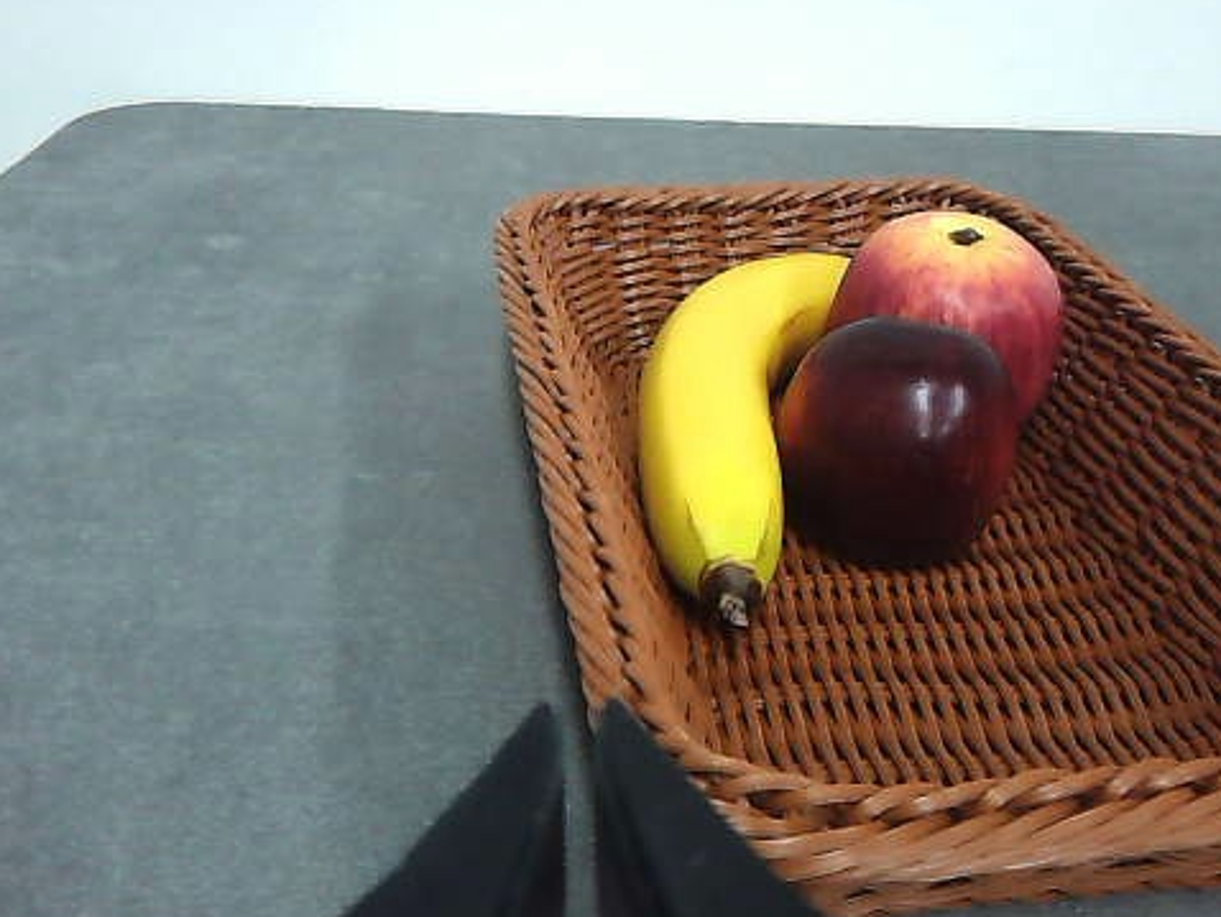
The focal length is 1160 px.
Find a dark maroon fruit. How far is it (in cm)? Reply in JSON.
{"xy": [900, 432], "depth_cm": 30.5}
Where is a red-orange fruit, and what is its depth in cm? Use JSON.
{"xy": [951, 277], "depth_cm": 34.5}
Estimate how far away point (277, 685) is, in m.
0.302
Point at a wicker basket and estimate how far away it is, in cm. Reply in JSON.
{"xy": [588, 512], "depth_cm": 26.7}
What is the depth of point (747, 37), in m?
0.726
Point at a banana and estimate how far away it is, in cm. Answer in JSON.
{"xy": [719, 432], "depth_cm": 32.0}
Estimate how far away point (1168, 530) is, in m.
0.325
